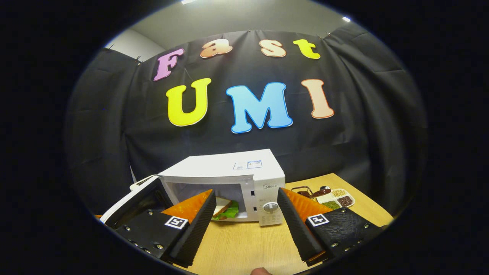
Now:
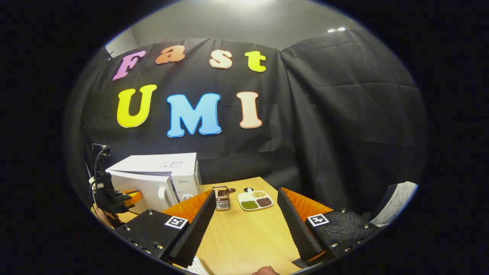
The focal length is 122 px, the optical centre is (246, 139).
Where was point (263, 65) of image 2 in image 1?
[316, 53]
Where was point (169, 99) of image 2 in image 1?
[228, 92]
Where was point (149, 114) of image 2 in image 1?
[207, 109]
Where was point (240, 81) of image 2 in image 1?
[299, 68]
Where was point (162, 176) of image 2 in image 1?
[242, 181]
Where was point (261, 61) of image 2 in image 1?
[312, 48]
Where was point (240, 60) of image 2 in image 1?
[292, 49]
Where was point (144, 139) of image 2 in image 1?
[202, 139]
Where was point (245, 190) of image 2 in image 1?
[322, 189]
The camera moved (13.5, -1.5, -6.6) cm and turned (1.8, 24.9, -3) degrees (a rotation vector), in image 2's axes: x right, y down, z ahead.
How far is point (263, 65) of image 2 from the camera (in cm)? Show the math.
Same point in image 1: (316, 53)
Lens distortion: too large to triangulate
Estimated depth ≈ 89.9 cm
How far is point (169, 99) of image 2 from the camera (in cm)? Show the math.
Same point in image 1: (228, 92)
Lens distortion: too large to triangulate
Estimated depth ≈ 62.6 cm
